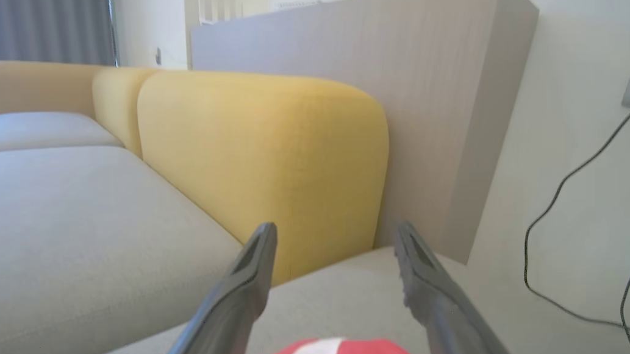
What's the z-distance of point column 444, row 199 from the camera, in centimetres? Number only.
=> 65.5
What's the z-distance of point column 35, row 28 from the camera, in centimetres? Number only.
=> 265.3
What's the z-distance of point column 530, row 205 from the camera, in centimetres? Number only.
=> 72.6
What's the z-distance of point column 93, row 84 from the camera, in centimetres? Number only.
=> 211.3
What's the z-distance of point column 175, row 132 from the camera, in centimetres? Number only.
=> 97.3
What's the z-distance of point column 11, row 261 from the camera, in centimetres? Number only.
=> 46.6
